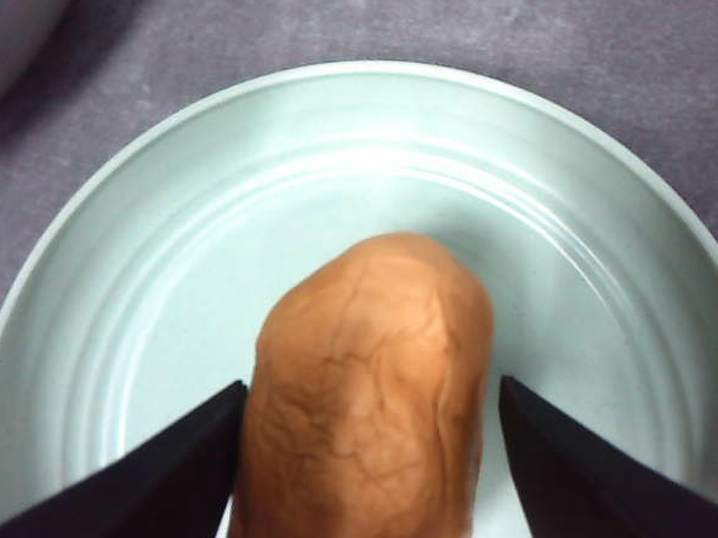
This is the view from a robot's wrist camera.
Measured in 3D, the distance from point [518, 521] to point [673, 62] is 14 cm.
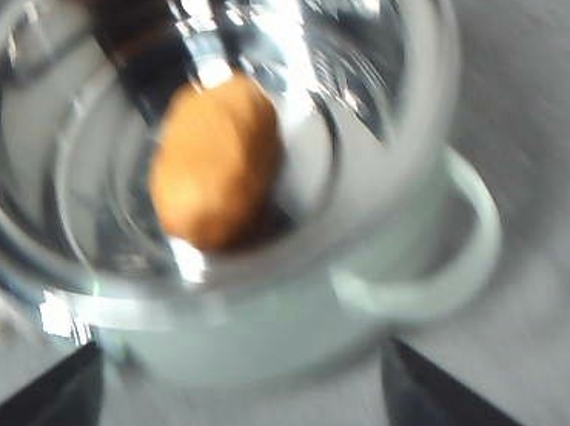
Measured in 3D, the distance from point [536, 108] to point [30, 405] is 39 cm.
